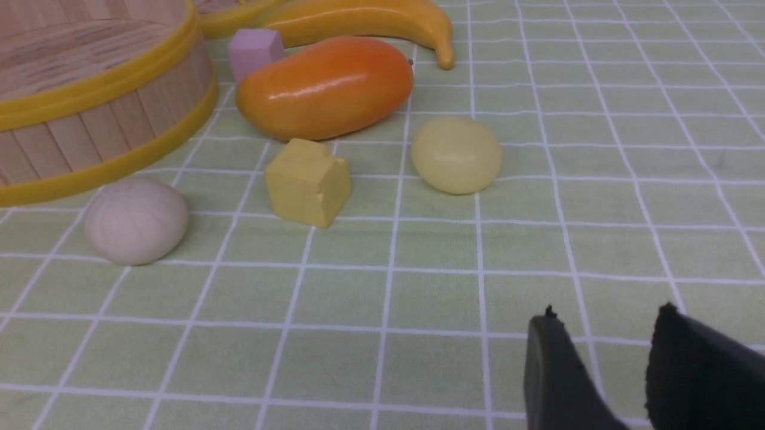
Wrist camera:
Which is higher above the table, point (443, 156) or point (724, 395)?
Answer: point (724, 395)
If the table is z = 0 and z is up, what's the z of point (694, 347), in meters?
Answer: 0.133 metres
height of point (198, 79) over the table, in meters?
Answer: 0.030 metres
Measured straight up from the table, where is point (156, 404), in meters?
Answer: 0.000 metres
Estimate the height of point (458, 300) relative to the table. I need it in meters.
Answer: 0.000 metres
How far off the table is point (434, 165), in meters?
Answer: 0.022 metres
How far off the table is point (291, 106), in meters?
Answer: 0.035 metres
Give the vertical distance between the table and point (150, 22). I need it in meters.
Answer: 0.029 metres
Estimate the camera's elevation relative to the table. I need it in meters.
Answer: 0.218 metres
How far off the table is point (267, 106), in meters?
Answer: 0.035 metres
